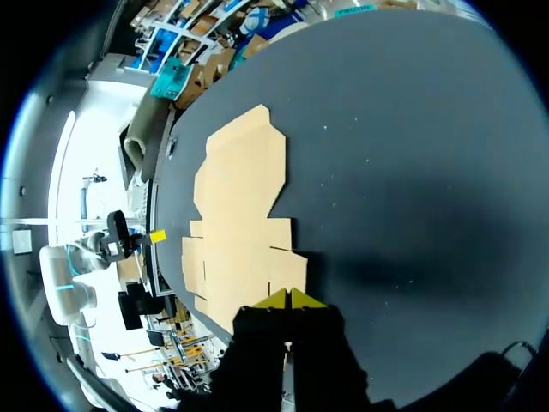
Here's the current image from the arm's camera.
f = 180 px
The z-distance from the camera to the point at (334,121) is 178 mm.
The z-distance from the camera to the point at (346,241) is 170 mm.
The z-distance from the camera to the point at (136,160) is 1504 mm.
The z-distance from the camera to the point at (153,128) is 1371 mm.
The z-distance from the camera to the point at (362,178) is 161 mm.
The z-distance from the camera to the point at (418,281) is 123 mm.
